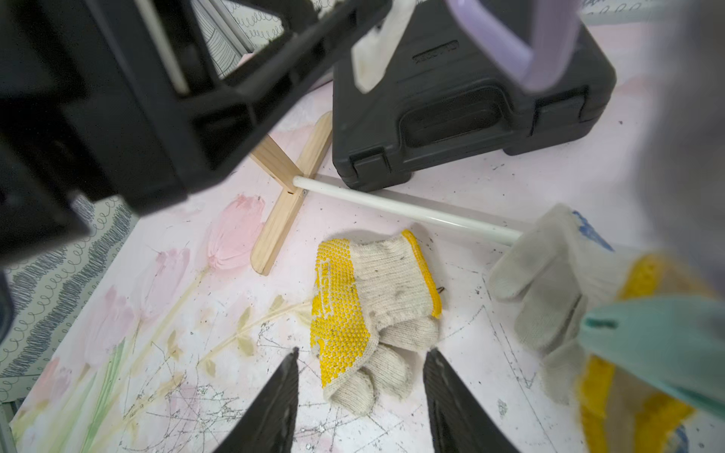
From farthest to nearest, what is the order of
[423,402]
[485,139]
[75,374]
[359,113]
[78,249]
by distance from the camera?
[78,249] → [75,374] → [359,113] → [485,139] → [423,402]

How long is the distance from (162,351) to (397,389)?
0.988 ft

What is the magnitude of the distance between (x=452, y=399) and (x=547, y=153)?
0.249 meters

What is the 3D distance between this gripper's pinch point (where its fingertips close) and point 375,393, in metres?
0.151

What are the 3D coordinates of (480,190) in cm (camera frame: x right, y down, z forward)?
(11.9, -2.9, 24.9)

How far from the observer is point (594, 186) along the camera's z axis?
0.214m

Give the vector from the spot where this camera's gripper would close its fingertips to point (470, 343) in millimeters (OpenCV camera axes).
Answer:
(90, 41, 110)

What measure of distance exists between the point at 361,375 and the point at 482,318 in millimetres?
111

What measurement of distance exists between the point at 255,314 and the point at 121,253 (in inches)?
13.09

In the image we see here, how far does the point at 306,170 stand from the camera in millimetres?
328

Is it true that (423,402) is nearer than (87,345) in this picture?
Yes

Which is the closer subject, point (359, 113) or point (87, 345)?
point (359, 113)

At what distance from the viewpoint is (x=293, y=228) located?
317mm

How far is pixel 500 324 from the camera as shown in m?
0.202

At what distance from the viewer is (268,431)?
65mm

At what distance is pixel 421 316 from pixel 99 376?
17.43 inches

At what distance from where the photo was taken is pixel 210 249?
0.357m

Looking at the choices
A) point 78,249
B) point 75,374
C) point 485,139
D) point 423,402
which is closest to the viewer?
point 423,402

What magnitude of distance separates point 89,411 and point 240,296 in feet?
0.824

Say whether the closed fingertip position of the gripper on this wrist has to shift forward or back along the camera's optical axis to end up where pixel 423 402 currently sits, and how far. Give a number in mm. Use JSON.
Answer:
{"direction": "forward", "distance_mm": 107}

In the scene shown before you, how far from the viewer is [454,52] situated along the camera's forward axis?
241 mm

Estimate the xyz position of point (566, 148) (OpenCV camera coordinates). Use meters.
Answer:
(0.191, -0.062, 0.233)

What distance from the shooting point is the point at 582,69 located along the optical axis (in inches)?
7.38

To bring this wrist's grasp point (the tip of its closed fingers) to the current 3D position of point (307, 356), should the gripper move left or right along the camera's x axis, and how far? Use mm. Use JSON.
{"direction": "left", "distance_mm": 52}

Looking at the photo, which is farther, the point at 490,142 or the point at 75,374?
the point at 75,374

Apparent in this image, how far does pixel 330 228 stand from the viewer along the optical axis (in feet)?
0.974

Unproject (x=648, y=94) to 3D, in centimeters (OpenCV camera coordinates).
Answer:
(25.9, -10.6, 22.5)
